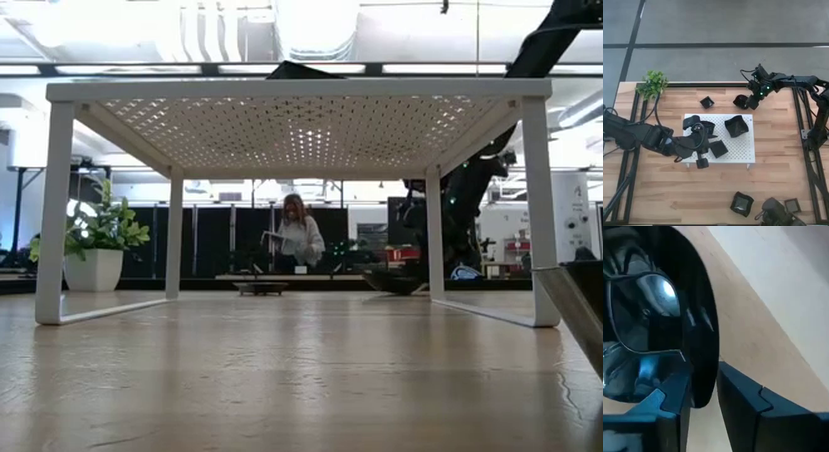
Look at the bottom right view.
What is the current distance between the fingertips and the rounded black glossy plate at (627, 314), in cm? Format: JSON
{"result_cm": 5.8}

